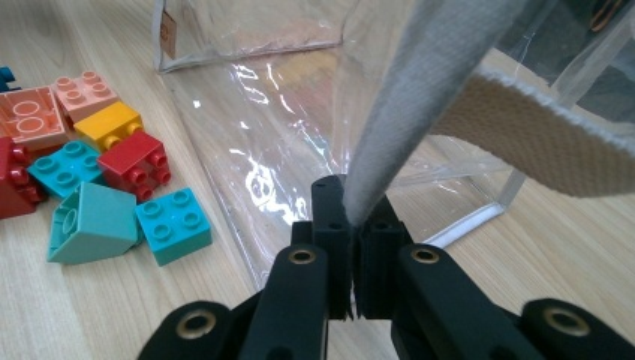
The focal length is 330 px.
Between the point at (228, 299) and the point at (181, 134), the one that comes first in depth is the point at (228, 299).
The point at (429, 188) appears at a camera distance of 25.7 cm.
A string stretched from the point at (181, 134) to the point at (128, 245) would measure 9.8 cm.
